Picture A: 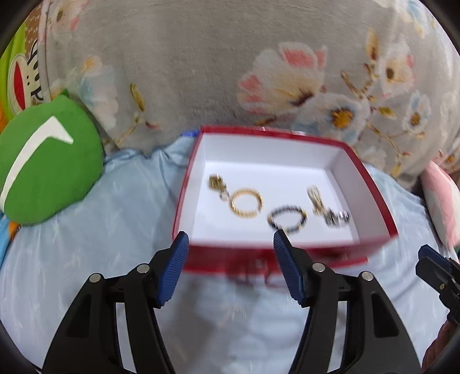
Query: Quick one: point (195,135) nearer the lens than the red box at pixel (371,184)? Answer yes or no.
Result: No.
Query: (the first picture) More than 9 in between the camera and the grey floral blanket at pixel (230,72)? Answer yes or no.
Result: Yes.
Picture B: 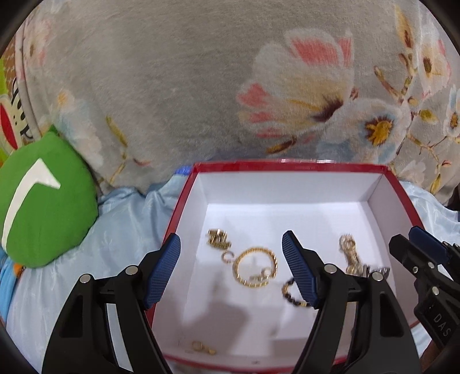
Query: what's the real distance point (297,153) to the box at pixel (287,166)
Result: 2.8 in.
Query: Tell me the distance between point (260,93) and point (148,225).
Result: 10.5 in.
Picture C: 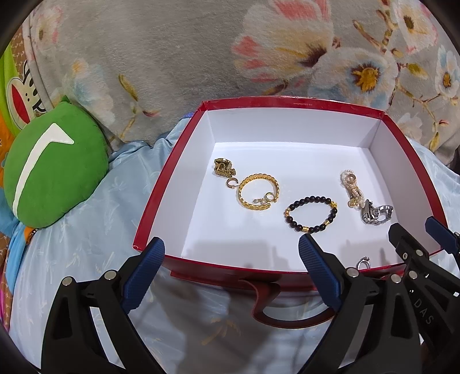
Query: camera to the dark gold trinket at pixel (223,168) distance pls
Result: 10.9 in.
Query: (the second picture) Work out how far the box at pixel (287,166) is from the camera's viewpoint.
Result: 9.5 in.
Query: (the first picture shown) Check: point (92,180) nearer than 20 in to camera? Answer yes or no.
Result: Yes.
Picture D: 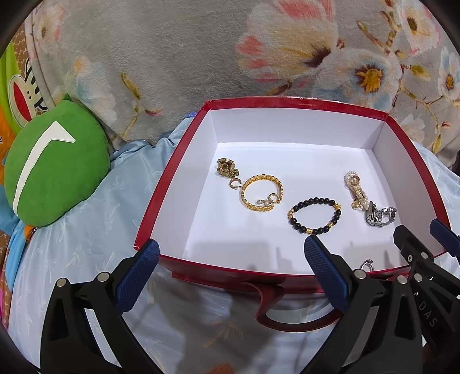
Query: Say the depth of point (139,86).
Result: 10.9 in.
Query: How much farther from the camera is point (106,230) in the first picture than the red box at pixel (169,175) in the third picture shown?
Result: 2.1 in.
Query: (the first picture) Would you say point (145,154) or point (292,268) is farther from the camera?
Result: Point (145,154).
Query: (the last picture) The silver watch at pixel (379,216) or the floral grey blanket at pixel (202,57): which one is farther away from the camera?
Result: The floral grey blanket.
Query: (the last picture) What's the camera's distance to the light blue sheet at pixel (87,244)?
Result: 8.4 in.
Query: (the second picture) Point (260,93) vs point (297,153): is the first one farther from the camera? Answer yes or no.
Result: No.
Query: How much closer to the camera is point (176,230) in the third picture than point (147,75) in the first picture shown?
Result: 3.0 in.
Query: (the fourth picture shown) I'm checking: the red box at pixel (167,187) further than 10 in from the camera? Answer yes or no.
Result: No.
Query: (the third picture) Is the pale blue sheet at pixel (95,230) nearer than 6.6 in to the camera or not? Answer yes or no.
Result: No.
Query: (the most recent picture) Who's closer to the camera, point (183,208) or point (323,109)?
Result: Point (183,208).
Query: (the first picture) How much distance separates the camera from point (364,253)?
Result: 7.8 in.
